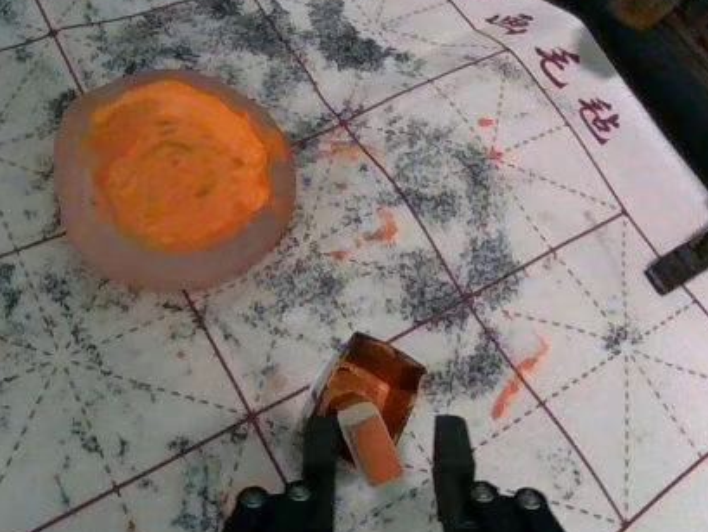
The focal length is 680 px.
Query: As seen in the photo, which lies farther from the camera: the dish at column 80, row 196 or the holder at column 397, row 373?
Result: the dish
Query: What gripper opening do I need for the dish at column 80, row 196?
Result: 9.3 cm
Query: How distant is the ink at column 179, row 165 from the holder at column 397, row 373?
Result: 12.6 cm
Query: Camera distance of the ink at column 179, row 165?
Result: 27.3 cm
